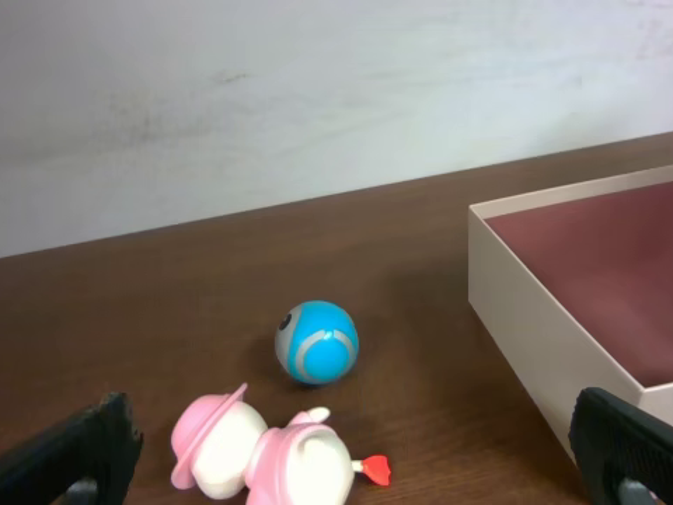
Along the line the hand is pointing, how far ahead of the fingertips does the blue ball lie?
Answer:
174 millimetres
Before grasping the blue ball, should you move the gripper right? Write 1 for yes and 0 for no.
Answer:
0
